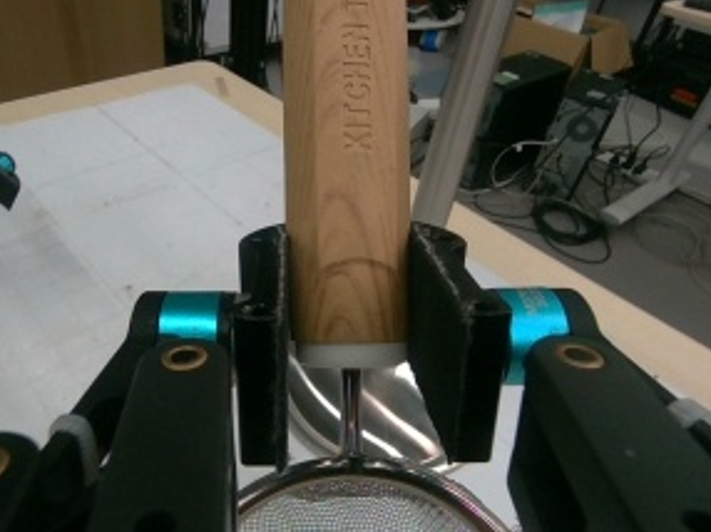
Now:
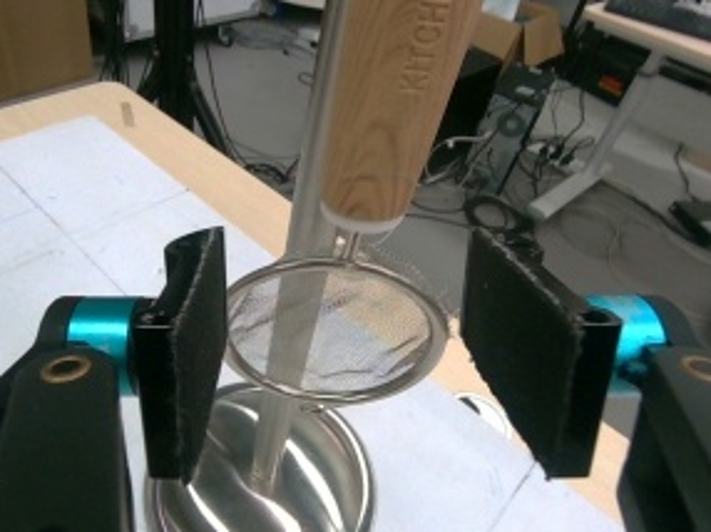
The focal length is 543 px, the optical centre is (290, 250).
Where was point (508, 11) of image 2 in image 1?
[574, 23]
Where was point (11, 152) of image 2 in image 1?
[122, 110]
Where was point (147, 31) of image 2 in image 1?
[220, 46]
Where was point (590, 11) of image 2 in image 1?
[668, 7]
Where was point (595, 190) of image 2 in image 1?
[671, 199]
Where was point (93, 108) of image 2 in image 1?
[190, 79]
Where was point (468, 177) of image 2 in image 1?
[535, 184]
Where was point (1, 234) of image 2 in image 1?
[119, 171]
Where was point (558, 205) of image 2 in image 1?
[631, 212]
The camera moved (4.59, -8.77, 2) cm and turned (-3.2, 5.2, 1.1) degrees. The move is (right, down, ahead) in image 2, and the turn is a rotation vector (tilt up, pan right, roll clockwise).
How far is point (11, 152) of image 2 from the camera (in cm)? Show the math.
Same point in image 1: (122, 110)
Lens distortion: small
Without the rotation = (122, 110) rotated by (3.2, -5.2, -1.1) degrees = (60, 76)
Disparity in y = 76 - 152 = -76 px
Pixels from centre = 76 - 250 = -174 px
Depth = (focal length · move down - pixels from centre · move ahead) / disparity = (543 · (-8.77) - (-174) · 2) / (-76) = (-4762.11 - (-348)) / (-76) = -4414.11 / (-76) = 58.1 cm
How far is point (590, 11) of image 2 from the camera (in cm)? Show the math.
Same point in image 1: (668, 7)
Lens distortion: small
Without the rotation = (668, 7) rotated by (3.2, -5.2, -1.1) degrees = (603, -22)
Disparity in y = -22 - 11 = -33 px
Pixels from centre = -22 - 250 = -272 px
Depth = (focal length · move down - pixels from centre · move ahead) / disparity = (543 · (-8.77) - (-272) · 2) / (-33) = (-4762.11 - (-544)) / (-33) = -4218.11 / (-33) = 127.8 cm
